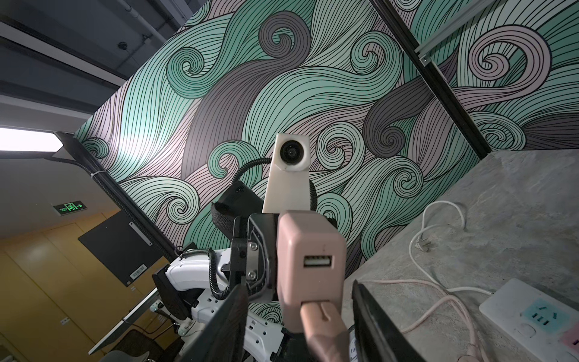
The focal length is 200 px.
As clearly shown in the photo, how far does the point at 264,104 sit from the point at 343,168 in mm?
339

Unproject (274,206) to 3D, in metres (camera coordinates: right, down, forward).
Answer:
(-0.022, 0.025, 0.192)

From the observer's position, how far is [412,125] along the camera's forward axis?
70.3 centimetres

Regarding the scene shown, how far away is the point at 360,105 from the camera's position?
693mm

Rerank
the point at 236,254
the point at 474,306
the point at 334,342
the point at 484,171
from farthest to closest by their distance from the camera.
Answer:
1. the point at 484,171
2. the point at 474,306
3. the point at 236,254
4. the point at 334,342

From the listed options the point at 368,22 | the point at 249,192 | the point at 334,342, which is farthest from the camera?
the point at 368,22

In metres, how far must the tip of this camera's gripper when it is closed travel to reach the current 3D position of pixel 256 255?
0.082

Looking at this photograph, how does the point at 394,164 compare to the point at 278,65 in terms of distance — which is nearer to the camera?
the point at 278,65

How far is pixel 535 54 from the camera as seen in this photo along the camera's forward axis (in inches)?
17.42

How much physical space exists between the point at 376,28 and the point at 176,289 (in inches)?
34.55

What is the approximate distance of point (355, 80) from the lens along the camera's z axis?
0.685 meters

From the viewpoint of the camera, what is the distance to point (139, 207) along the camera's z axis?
69.6 cm

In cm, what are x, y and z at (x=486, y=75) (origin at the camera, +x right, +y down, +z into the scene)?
(51.3, -26.1, 55.3)

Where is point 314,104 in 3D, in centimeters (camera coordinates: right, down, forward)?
(5.8, -23.2, 68.8)

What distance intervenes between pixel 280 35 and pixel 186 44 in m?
0.303

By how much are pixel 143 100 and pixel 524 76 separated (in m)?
1.062

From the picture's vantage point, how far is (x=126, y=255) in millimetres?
751

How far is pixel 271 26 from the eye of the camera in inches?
25.92

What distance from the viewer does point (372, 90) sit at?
689 mm

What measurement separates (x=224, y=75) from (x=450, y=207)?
2.615 feet

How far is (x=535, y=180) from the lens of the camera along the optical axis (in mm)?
474

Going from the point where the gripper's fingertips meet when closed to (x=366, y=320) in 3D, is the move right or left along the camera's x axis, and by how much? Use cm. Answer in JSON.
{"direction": "right", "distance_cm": 2.5}

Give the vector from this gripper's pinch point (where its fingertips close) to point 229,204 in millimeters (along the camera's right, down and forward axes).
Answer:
(-86, -20, 162)

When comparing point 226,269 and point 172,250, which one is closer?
point 226,269

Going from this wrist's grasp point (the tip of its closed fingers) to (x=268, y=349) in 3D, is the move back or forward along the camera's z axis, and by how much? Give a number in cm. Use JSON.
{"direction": "forward", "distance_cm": 28.7}

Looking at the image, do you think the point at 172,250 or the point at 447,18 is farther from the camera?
the point at 172,250

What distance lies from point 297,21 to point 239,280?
2.421 ft
